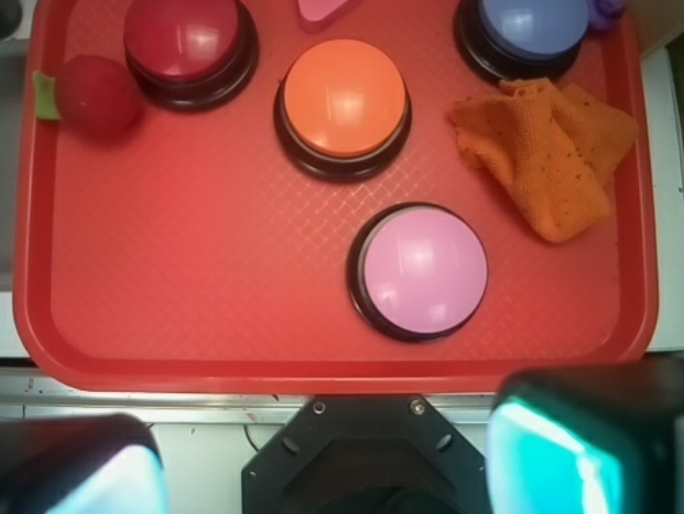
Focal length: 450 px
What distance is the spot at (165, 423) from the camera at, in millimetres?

268 millimetres.

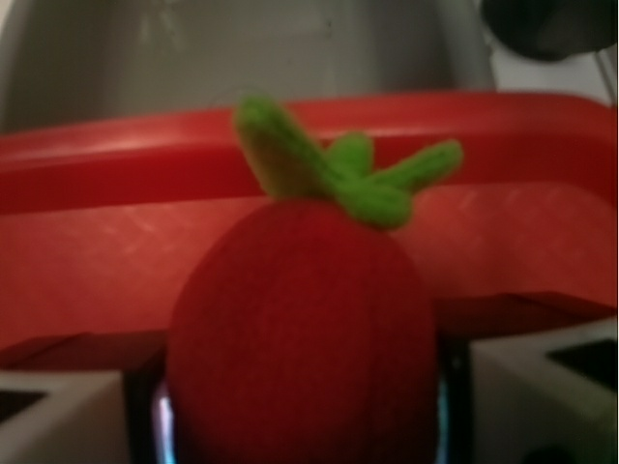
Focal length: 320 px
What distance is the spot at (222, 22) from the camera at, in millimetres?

162 millimetres.

